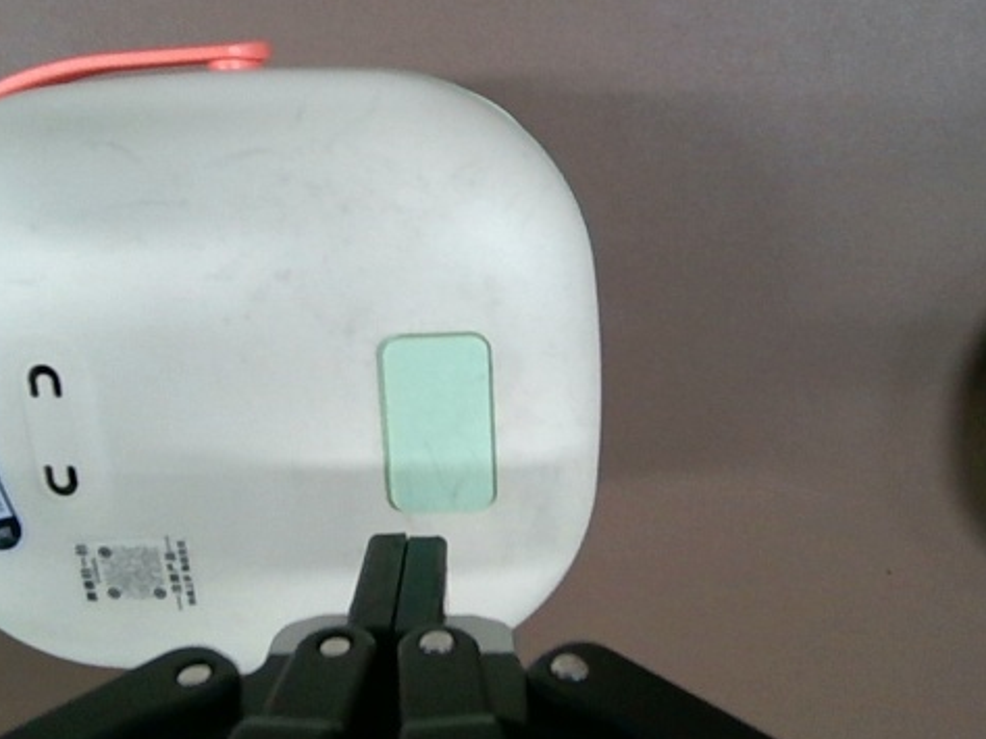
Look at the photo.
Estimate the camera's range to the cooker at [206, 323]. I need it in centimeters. Around 18.3 centimeters.
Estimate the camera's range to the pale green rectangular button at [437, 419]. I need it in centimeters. Around 18.8 centimeters.
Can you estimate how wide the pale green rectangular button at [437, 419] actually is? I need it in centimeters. My estimate is 2.6 centimeters.
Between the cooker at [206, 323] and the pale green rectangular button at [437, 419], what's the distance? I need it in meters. That's roughly 0.057 meters.
